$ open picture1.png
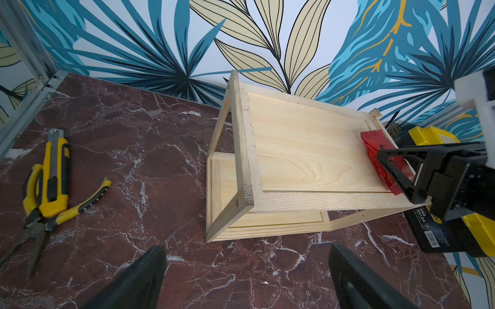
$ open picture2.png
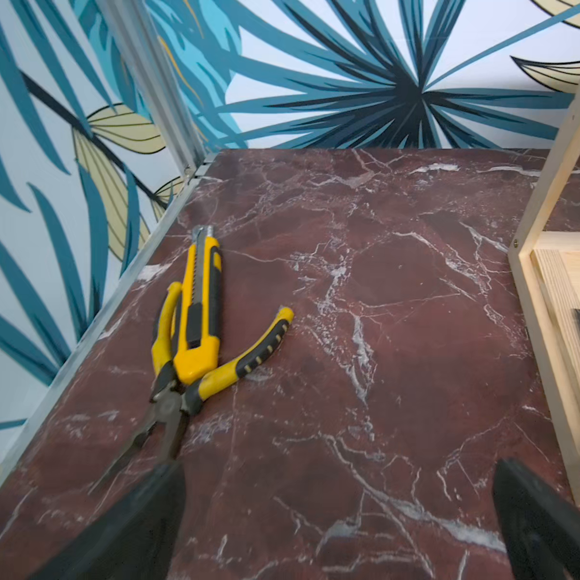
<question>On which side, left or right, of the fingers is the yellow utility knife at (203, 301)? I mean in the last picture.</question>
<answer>left</answer>
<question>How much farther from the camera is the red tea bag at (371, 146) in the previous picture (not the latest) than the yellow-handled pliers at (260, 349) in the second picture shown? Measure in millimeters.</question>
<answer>42</answer>
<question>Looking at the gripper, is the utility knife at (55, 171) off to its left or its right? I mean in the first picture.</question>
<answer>left</answer>
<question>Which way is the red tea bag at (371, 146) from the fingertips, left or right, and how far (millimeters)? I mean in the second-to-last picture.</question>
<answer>right: 201</answer>
